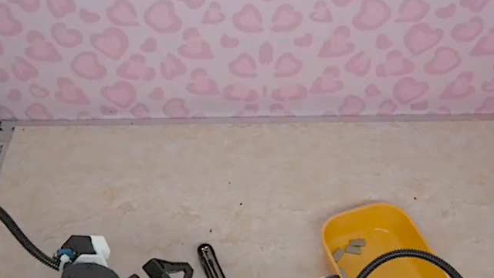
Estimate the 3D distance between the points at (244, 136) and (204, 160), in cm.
10.2
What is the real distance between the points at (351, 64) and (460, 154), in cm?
29.2
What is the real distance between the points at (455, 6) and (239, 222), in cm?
56.5
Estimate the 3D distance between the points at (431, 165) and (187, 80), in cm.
52.5
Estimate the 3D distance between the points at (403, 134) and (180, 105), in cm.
47.9
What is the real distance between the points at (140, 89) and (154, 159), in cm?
15.1
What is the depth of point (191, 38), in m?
1.113
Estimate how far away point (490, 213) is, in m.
1.082
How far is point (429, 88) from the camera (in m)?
1.215
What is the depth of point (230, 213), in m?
1.082
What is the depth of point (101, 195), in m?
1.116
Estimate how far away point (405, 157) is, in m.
1.179
